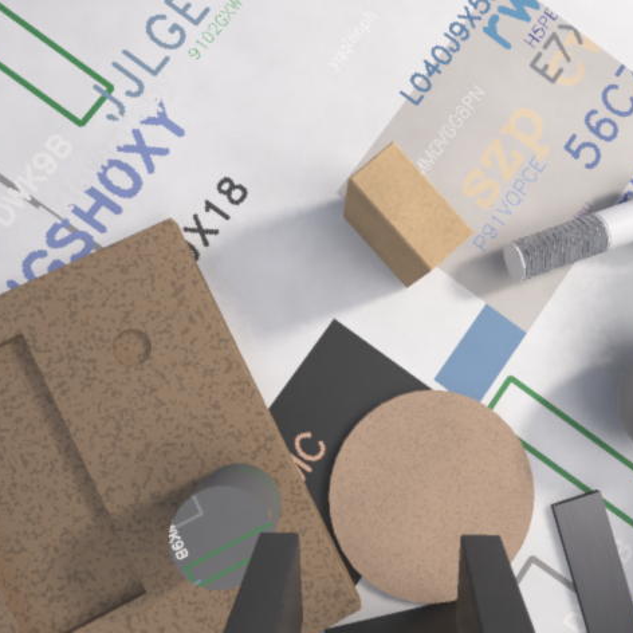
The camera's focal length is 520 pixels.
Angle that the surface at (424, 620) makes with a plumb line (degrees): 0
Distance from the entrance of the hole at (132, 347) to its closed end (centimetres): 0.3
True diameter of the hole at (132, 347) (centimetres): 1.7
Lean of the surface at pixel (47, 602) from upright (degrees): 90
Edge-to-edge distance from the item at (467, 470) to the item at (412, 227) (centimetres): 5.0
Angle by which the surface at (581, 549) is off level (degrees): 0
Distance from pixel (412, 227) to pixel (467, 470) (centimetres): 12.3
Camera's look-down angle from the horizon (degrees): 87
